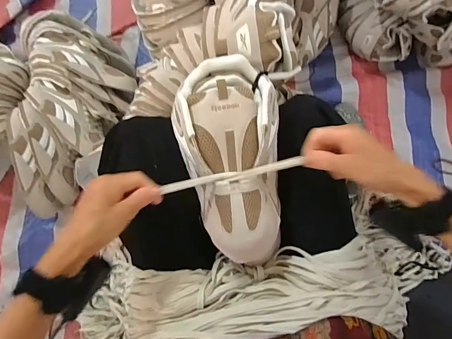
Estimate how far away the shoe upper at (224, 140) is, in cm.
41.1
